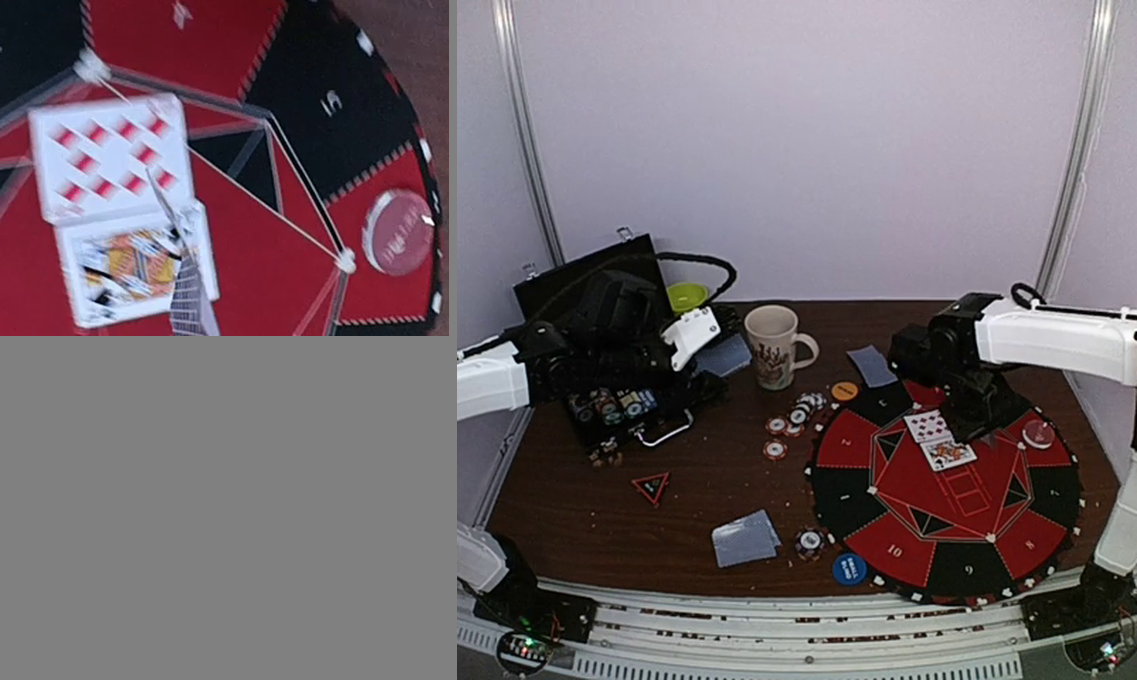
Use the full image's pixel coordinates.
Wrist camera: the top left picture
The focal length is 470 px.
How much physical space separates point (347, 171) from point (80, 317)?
0.641 feet

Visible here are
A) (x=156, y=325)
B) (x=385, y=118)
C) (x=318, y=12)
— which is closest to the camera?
(x=156, y=325)

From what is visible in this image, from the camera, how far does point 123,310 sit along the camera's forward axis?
0.261 metres

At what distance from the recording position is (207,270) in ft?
0.912

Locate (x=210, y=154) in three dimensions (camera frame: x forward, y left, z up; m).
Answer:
(0.277, 0.009, 0.008)

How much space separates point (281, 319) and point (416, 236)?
0.390 ft

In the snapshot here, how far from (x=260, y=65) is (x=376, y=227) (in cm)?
13.9

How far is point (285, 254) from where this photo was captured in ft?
0.969

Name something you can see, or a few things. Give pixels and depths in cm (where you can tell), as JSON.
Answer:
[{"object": "single card", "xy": [199, 321]}, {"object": "court card", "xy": [136, 270], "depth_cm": 26.3}]

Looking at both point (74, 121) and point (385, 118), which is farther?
point (385, 118)

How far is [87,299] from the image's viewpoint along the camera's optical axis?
0.253 meters

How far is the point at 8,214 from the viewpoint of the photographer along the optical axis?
0.784 feet

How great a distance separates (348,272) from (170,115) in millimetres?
164

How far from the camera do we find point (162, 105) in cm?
26.6

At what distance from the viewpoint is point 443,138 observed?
345mm

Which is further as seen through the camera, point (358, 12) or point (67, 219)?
point (358, 12)

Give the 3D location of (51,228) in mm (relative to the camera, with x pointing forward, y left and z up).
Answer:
(247, 96, -35)

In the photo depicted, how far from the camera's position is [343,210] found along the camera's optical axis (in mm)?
310
